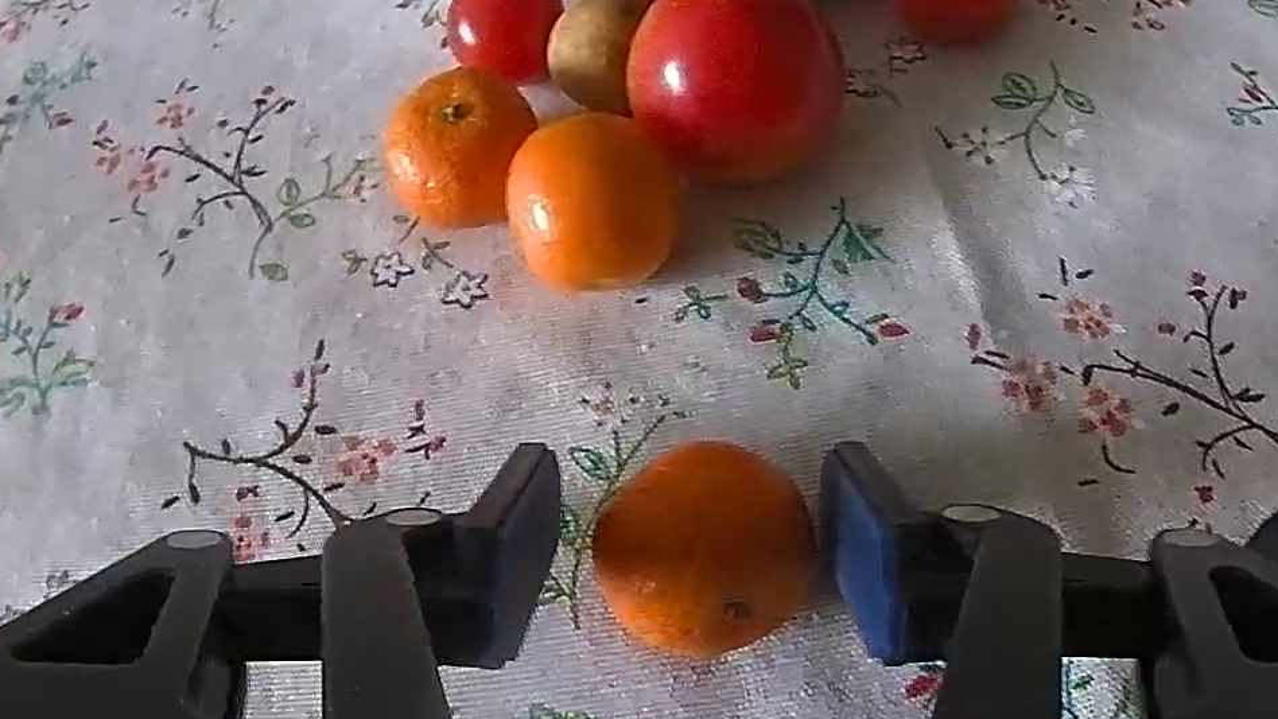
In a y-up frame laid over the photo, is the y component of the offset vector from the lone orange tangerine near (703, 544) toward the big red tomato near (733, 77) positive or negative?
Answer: Positive.
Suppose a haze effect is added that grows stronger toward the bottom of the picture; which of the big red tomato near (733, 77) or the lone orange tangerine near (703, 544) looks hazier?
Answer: The lone orange tangerine.
